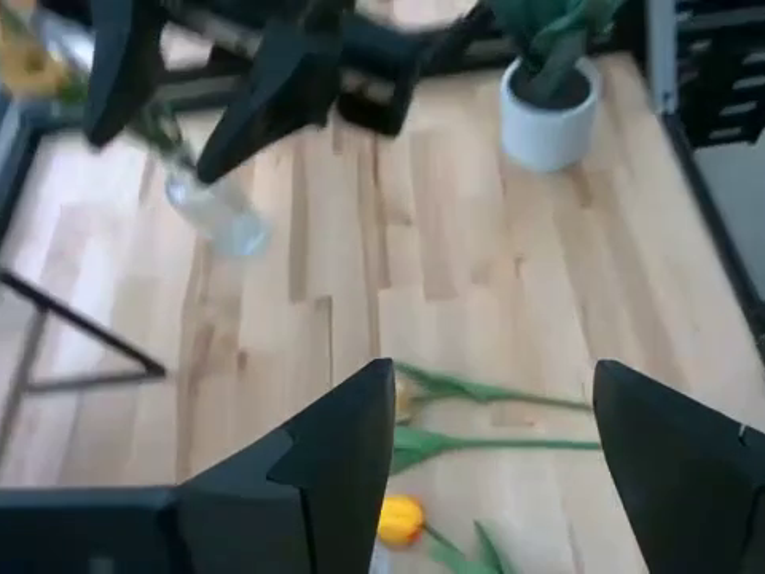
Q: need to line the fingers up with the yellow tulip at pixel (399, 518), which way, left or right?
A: Left.
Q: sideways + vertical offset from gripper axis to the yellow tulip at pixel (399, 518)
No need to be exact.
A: Left: 5 centimetres and down: 24 centimetres.
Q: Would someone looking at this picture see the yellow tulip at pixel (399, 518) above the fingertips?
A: No.
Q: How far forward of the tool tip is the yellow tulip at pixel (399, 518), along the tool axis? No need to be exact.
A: 21 centimetres.
